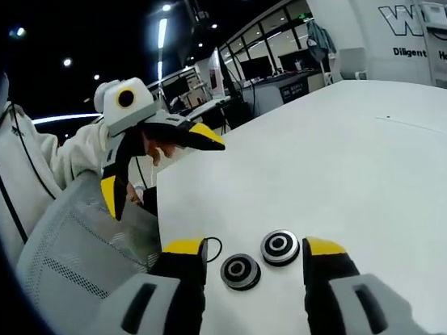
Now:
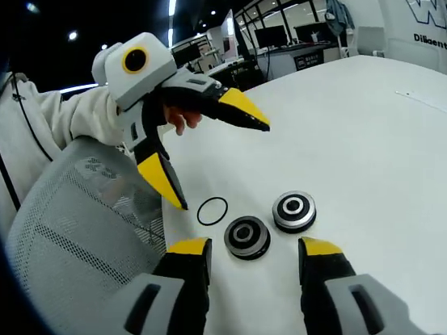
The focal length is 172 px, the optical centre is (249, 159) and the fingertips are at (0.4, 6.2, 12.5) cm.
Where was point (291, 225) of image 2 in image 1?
[277, 259]
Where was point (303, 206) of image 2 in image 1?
[287, 242]
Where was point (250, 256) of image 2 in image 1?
[244, 287]
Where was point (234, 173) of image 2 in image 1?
[226, 213]
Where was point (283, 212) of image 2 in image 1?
[270, 249]
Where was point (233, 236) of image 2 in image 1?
[228, 272]
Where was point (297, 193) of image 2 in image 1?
[282, 231]
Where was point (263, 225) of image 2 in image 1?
[253, 261]
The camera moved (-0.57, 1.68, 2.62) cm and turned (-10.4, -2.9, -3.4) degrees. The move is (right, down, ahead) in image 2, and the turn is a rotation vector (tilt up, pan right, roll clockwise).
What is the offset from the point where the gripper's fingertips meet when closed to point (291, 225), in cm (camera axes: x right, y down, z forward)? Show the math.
Same point in image 1: (277, 259)
Lens distortion: large, but it mostly cancels out here
With the camera's turn undone = (277, 259) rotated by (10.4, 2.9, 3.4) degrees = (279, 223)
Parallax in x = 279 − 291 = -12 px
Pixels from centre = 279 − 249 = 30 px
Depth = (focal length × move right − pixels from centre × move ahead) / parallax = (172 × (-0.57) − 30 × 2.62) / (-12) = (-98.04 − 78.6) / (-12) = -176.64 / (-12) = 14.7 cm
Right of the camera ≈ 3.9 cm
Down from the camera ≈ 6.1 cm
Offset = (right, down, depth) − fingertips = (3.9, 6.1, 14.7) − (0.4, 6.2, 12.5) = (3.5, -0.1, 2.2) cm
Between the fingers? no
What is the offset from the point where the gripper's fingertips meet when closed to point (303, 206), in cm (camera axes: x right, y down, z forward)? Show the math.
Same point in image 1: (287, 242)
Lens distortion: large, but it mostly cancels out here
With the camera's turn undone = (287, 242) rotated by (10.4, 2.9, 3.4) degrees = (290, 209)
Parallax in x = 290 − 303 = -13 px
Pixels from centre = 290 − 249 = 41 px
Depth = (focal length × move right − pixels from centre × move ahead) / parallax = (172 × (-0.57) − 41 × 2.62) / (-13) = (-98.04 − 107.42) / (-13) = -205.46 / (-13) = 15.8 cm
Right of the camera ≈ 5.3 cm
Down from the camera ≈ 4.5 cm
Offset = (right, down, depth) − fingertips = (5.3, 4.5, 15.8) − (0.4, 6.2, 12.5) = (4.9, -1.7, 3.3) cm
Between the fingers? no
